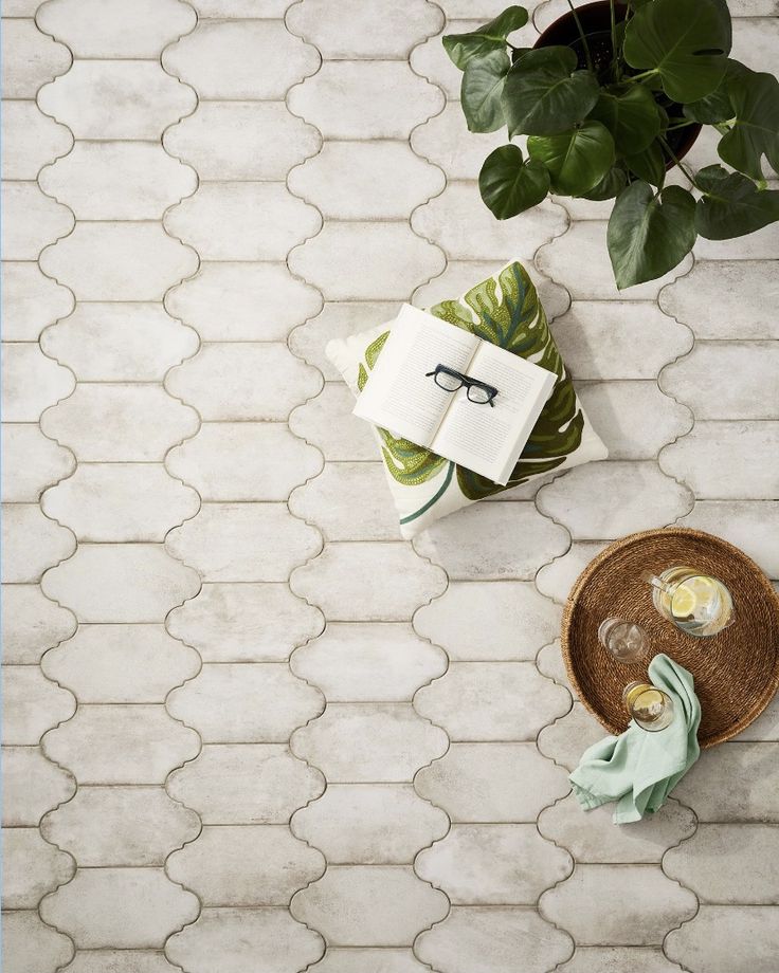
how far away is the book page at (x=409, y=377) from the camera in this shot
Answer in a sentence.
Measured from the camera, the book page at (x=409, y=377) is 2.46 m away.
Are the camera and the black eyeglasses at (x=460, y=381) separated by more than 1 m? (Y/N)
Y
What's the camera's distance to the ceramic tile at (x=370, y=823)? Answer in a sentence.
The ceramic tile at (x=370, y=823) lies at roughly 2.59 m from the camera.
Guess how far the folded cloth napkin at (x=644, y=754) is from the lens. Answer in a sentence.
Relative to the camera, the folded cloth napkin at (x=644, y=754) sits at a depth of 2.48 m.
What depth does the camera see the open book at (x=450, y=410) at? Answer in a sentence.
From the look of it, the open book at (x=450, y=410) is 2.46 m from the camera.
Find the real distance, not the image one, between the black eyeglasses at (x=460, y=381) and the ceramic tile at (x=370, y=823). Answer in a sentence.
The black eyeglasses at (x=460, y=381) and the ceramic tile at (x=370, y=823) sit about 0.91 m from each other.
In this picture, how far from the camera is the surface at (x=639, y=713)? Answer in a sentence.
From the look of it, the surface at (x=639, y=713) is 2.48 m from the camera.
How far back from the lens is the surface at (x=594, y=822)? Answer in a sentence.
The camera's distance to the surface at (x=594, y=822) comes out to 2.59 m.
